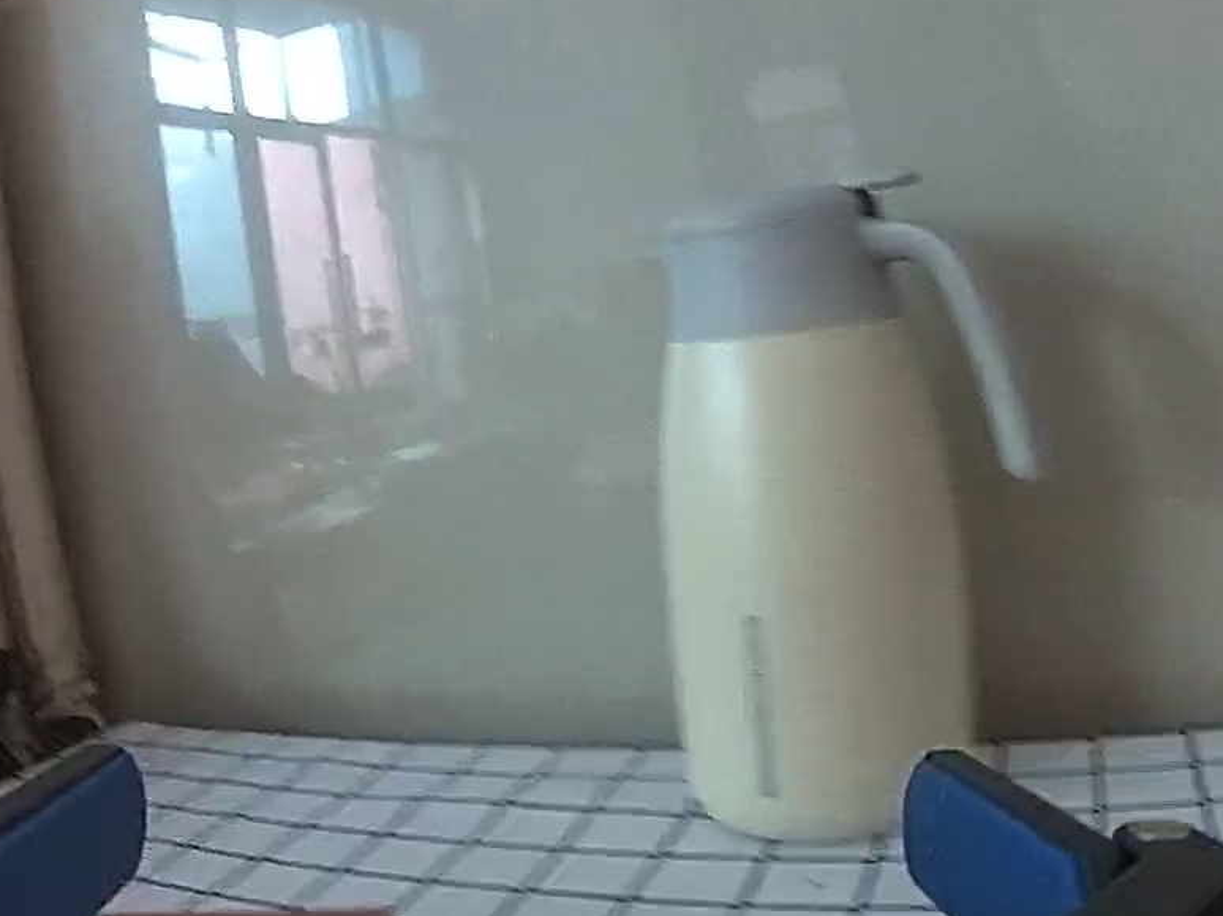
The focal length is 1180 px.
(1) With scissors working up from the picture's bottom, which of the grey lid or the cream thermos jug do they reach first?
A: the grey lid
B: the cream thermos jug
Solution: B
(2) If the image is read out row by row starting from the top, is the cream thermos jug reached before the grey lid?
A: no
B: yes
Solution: A
